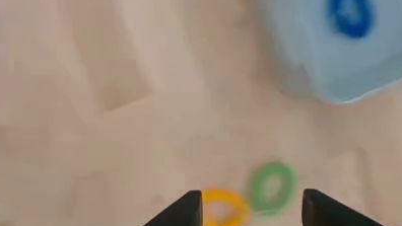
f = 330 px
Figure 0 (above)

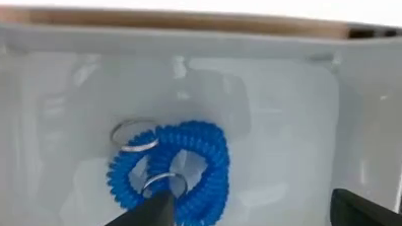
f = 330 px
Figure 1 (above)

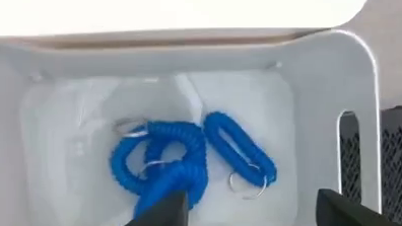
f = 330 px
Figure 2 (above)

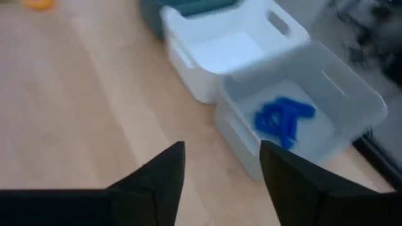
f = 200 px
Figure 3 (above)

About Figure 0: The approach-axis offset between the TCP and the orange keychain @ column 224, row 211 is 7.2 inches.
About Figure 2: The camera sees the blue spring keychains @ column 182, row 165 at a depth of 7.5 inches.
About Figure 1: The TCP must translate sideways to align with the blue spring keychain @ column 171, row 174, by 1.3 inches to the left.
